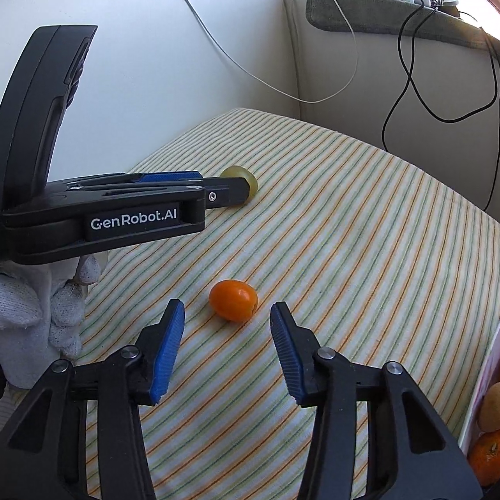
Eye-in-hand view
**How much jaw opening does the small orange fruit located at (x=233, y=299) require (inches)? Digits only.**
1.1

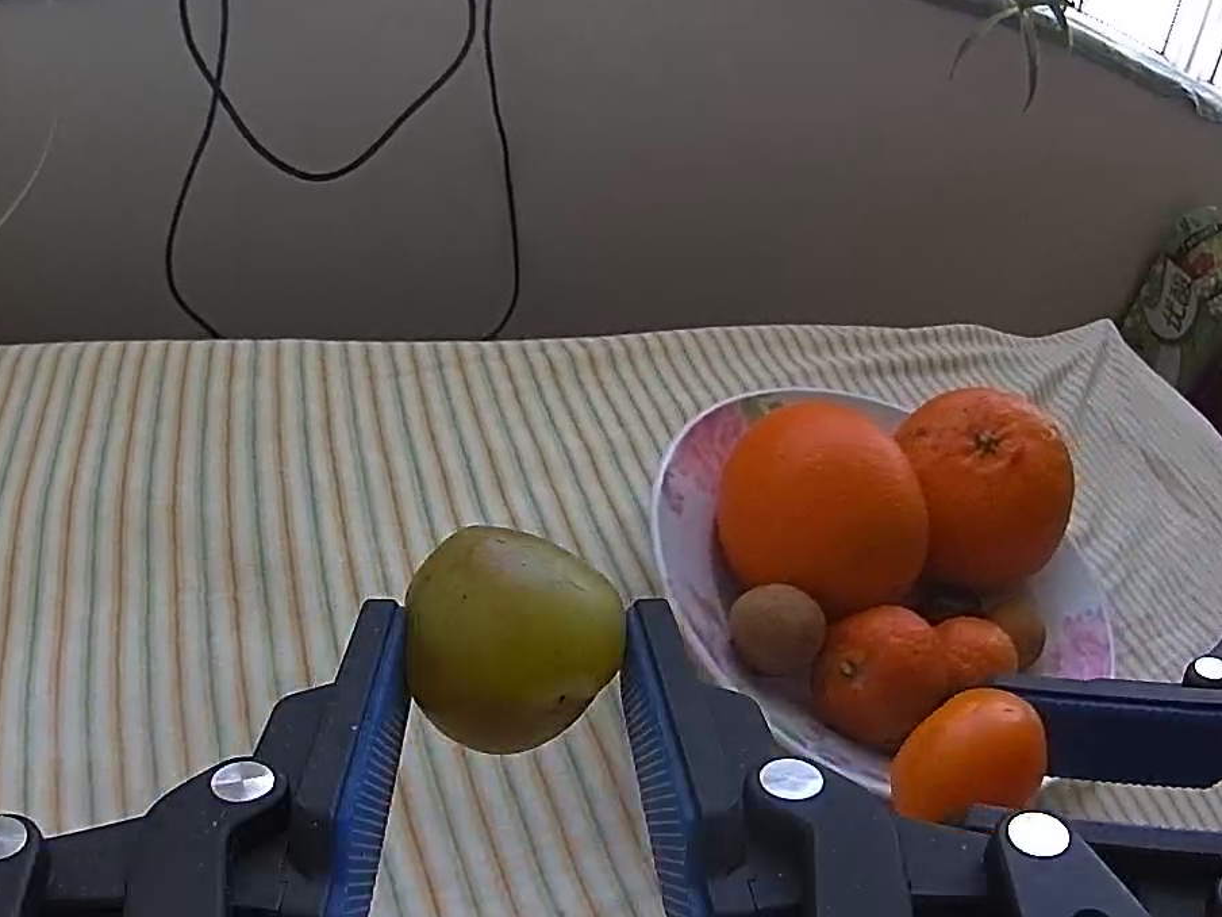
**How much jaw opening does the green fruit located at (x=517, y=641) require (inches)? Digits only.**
1.2

